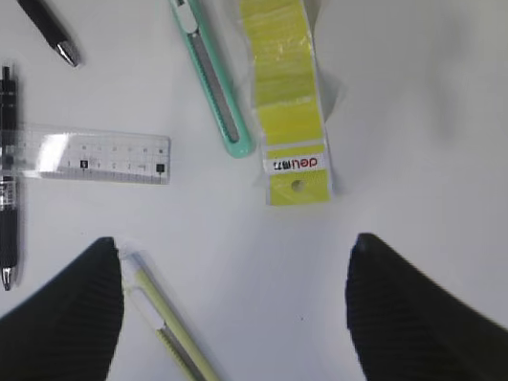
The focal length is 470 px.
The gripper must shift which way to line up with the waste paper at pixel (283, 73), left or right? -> right
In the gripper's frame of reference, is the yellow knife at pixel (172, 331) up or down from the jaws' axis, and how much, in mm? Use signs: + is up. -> -147
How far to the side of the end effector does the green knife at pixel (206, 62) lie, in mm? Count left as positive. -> 11
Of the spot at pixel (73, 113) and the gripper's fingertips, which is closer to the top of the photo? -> the spot at pixel (73, 113)
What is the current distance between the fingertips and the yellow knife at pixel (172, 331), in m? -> 0.192
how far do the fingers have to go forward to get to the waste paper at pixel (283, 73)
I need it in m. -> 0.161
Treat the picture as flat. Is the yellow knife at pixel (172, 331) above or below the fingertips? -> below
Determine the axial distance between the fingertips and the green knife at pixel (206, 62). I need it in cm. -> 17.4
